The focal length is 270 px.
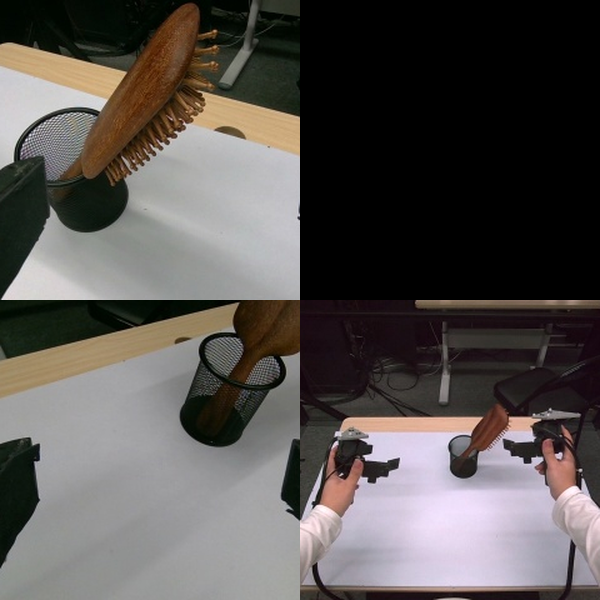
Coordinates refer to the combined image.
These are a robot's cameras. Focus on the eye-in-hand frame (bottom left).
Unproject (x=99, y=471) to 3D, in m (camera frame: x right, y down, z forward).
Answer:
(-0.055, 0.024, 0.290)

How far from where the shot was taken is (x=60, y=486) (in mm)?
274

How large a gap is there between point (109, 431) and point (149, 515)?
113 millimetres

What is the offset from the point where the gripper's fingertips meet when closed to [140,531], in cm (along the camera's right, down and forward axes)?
(-1.6, 7.6, 14.7)

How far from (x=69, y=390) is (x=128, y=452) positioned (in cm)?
12.2

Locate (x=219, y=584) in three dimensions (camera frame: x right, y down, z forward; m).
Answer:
(0.061, 0.119, 0.242)

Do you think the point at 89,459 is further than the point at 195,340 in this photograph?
No

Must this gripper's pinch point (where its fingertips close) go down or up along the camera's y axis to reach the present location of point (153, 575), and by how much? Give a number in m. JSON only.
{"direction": "down", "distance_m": 0.108}

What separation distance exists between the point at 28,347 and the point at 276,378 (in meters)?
1.41

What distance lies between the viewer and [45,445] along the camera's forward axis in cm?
29.9

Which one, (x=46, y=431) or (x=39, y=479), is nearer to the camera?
(x=39, y=479)

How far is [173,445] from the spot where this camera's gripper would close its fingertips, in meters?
0.21

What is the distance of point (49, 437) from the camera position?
0.31 m

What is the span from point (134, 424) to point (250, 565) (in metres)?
0.20

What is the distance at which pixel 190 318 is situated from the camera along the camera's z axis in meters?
0.55

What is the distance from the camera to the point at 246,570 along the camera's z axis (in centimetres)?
25.2

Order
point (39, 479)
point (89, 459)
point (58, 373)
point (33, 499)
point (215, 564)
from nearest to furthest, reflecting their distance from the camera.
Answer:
point (33, 499) < point (215, 564) < point (39, 479) < point (89, 459) < point (58, 373)

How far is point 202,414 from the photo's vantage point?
1.006 ft

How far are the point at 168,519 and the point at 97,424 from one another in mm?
142

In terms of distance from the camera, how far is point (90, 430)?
320mm

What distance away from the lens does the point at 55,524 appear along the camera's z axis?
0.822 feet

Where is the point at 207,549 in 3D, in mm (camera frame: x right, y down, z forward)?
(54, 94, 258)

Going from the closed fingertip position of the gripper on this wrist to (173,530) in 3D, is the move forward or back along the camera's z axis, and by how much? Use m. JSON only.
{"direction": "forward", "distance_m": 0.152}

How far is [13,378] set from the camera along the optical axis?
1.254 ft

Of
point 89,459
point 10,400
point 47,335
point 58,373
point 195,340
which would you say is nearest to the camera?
point 89,459

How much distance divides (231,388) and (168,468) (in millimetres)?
108

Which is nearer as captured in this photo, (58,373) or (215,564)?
(215,564)
